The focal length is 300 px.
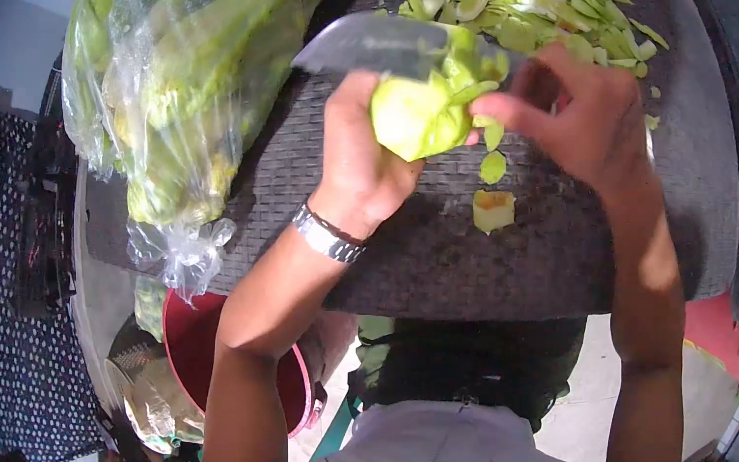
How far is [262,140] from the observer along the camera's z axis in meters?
0.335

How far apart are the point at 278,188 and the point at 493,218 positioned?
0.232m

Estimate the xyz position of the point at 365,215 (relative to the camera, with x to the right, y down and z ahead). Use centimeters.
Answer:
(-0.3, -1.1, 23.2)

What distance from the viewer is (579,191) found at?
0.248 meters

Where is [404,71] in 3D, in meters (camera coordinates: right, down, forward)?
(0.019, -0.095, 0.163)

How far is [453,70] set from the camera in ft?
0.516

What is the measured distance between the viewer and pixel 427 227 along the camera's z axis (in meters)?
0.294

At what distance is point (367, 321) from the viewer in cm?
50.5

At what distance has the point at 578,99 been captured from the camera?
5.67 inches

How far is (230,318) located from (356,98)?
24.3cm

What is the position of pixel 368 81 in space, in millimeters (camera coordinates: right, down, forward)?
(-2, -97, 182)

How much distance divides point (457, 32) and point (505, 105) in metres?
0.059

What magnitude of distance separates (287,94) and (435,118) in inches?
8.85

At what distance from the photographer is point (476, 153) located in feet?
0.907

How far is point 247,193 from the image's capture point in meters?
0.343

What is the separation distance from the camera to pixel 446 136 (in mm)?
186
